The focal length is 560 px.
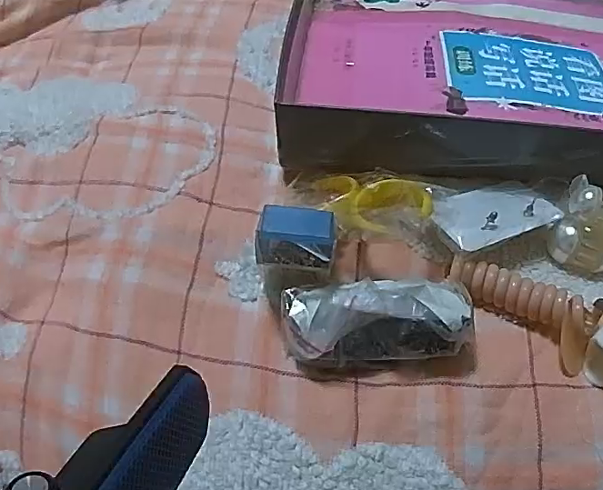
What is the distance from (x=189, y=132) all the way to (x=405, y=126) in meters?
0.12

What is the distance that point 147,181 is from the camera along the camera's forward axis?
0.29 m

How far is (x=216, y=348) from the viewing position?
23.6cm

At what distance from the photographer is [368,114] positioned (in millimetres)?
256

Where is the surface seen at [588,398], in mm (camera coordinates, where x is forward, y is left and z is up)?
(211, -120, -68)

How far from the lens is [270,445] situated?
213mm

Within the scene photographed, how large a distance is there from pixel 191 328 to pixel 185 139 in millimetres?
114

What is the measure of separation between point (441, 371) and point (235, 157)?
6.09 inches

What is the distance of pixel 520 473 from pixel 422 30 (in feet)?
1.00

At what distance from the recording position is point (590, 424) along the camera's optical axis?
0.20 meters

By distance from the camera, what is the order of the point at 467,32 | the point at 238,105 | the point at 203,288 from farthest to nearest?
1. the point at 467,32
2. the point at 238,105
3. the point at 203,288

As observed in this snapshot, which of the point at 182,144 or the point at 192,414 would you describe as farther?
the point at 182,144

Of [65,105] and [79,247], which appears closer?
[79,247]

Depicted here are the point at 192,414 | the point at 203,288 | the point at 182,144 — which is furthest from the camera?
the point at 182,144

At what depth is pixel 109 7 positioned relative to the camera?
408mm

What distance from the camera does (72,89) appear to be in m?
0.35

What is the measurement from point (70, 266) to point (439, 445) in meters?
0.19

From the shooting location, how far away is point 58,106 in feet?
1.09

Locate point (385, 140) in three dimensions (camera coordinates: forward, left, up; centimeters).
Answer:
(26.7, -4.0, 5.1)

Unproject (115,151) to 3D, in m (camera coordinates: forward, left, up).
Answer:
(0.299, 0.105, 0.050)

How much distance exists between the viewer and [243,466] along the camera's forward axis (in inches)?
8.27

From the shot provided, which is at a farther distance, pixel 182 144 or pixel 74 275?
pixel 182 144

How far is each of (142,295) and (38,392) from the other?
67 millimetres
